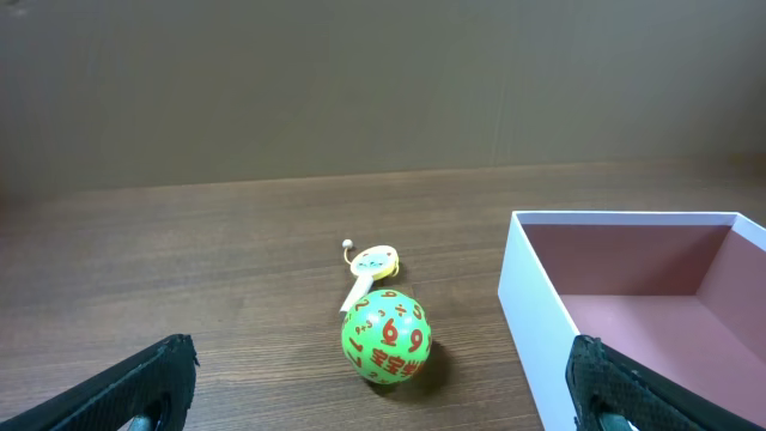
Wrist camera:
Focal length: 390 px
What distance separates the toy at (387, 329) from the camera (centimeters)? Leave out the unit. 25.7
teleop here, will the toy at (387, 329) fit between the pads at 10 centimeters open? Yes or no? Yes
